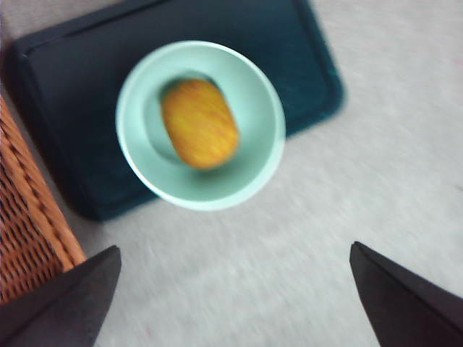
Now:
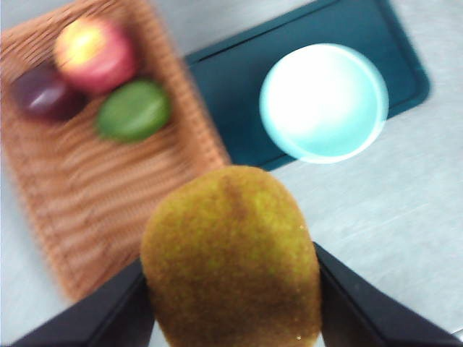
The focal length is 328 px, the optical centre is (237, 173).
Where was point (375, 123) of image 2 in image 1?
[273, 148]
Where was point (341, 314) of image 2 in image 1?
on the gripper
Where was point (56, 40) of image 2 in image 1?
out of view
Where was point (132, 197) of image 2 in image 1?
out of view
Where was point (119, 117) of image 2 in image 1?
out of view
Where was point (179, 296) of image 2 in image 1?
moved
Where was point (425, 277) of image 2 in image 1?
[330, 321]
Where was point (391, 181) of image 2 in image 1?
[296, 211]
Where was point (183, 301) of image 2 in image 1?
out of view
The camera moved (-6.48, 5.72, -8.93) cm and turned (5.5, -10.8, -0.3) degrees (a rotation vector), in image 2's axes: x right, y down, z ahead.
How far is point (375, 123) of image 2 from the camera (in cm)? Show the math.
Match in image 1: (273, 148)
Lens distortion: small
Corrected for the turn = (273, 148) rotated by (-5.5, 10.8, 0.3) degrees = (338, 180)
Disparity in y = 180 - 123 = 57 px
Pixels from centre = 180 - 173 = 7 px
Depth = (focal length * move down - pixels from centre * move ahead) / disparity = (328 * 5.72 - 7 * (-8.93)) / 57 = (1876.16 - (-62.51)) / 57 = 1938.67 / 57 = 34.0 cm
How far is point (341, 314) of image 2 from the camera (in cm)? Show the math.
Match in image 1: it moves with the camera, so can't triangulate
Depth ≈ 8.9 cm
